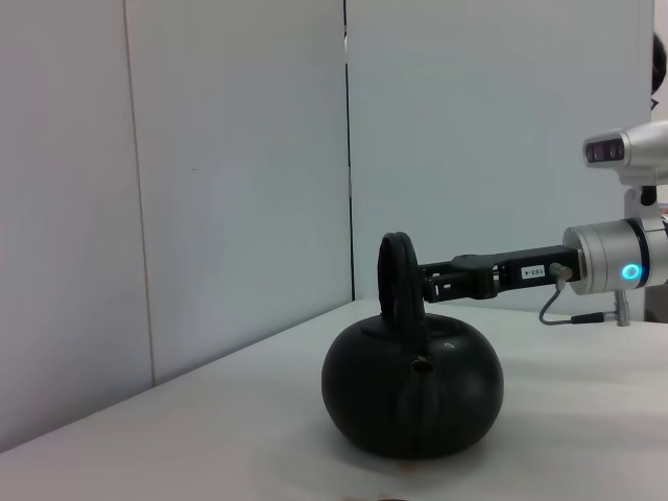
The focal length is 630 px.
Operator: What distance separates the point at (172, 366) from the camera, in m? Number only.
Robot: 0.67
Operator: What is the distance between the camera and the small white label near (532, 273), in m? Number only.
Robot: 0.49
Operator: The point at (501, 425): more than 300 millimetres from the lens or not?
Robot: yep
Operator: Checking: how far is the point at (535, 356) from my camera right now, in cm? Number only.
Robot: 68
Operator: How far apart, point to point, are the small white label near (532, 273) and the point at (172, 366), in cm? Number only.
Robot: 38
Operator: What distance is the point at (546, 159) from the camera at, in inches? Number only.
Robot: 33
